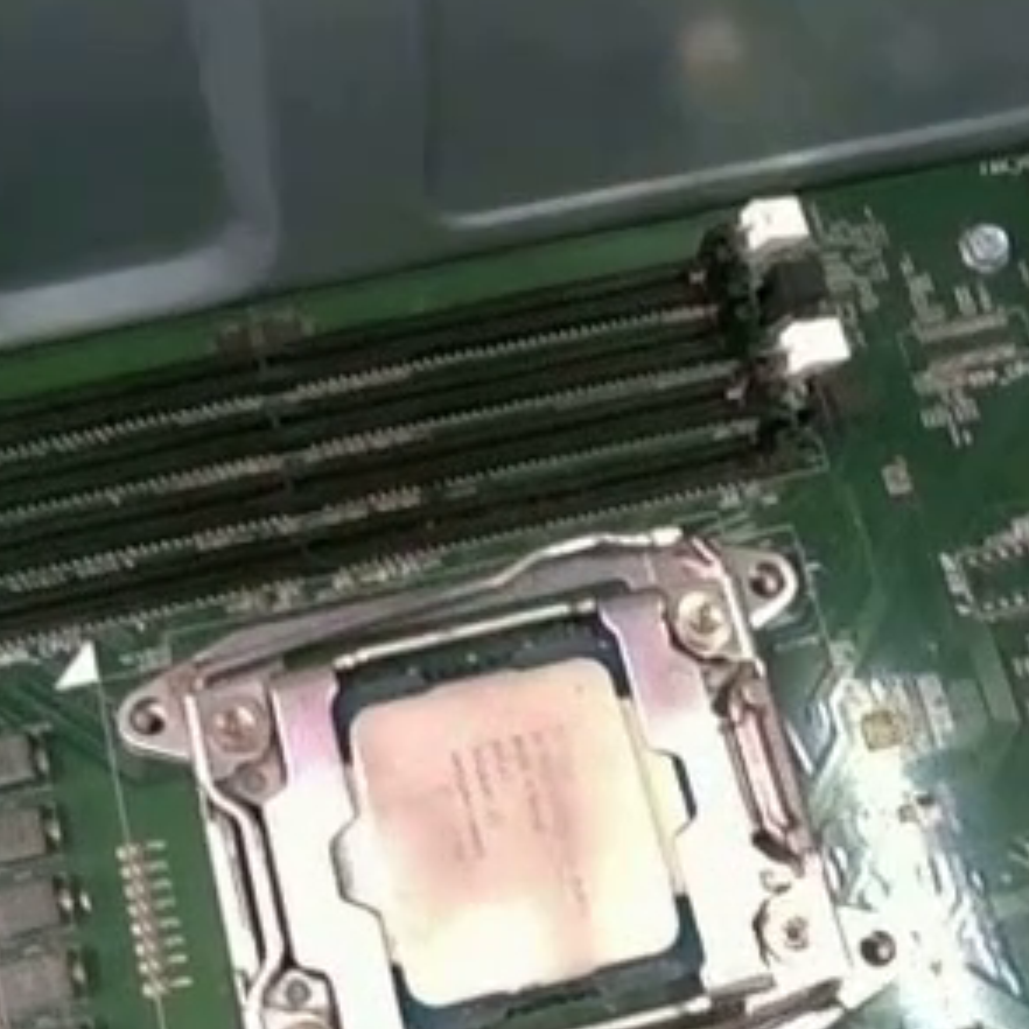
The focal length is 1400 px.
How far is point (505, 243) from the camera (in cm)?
22.2
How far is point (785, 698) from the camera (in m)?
0.206
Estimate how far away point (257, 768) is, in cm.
19.8
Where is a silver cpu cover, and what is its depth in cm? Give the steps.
Location: (512, 841)
Opposite edges: (222, 899), (797, 775)
Apparent span = sqrt((797 - 222)**2 + (899 - 775)**2) = 588 px
Actual span ~ 8.3 cm
Distance = focal length * actual span / apparent span = 1400 * 8.3 / 588 = 19.8 cm
